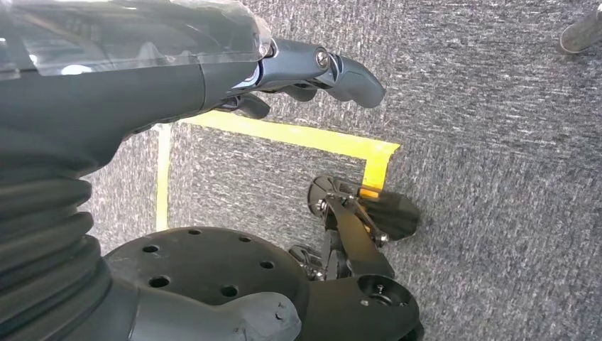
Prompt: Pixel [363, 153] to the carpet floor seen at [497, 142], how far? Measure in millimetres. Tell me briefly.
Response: My estimate is 191 mm.

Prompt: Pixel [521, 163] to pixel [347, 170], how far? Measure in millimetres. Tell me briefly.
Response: My estimate is 249 mm.

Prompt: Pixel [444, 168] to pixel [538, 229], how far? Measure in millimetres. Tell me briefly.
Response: My estimate is 147 mm.

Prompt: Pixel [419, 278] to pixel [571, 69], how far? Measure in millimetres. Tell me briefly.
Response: My estimate is 357 mm.

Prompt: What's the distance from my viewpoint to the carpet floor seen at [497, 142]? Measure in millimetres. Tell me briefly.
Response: 430 mm or so.

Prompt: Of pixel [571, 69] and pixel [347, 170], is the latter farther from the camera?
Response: Yes

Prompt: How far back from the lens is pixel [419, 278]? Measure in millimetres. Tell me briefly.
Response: Approximately 499 mm.

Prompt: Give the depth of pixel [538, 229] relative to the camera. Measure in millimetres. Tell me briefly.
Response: Approximately 424 mm.

